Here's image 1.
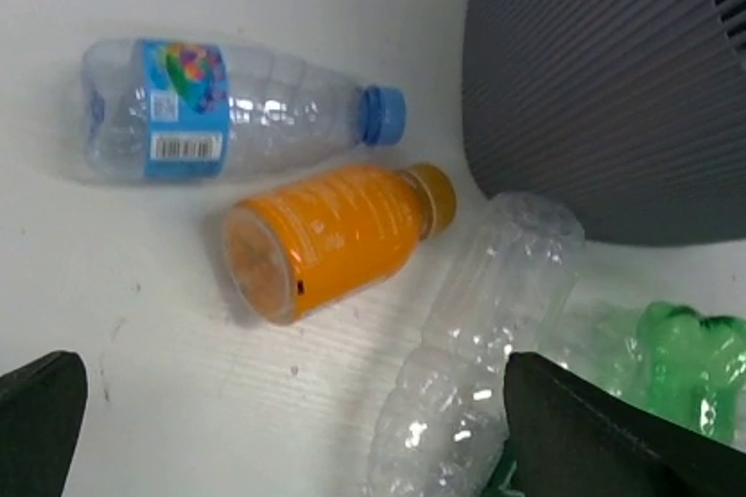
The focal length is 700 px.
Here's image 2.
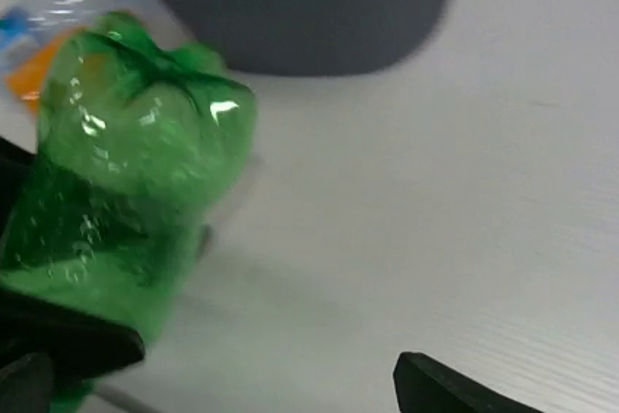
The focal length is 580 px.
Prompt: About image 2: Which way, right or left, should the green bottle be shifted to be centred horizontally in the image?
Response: Right

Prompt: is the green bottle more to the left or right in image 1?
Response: Right

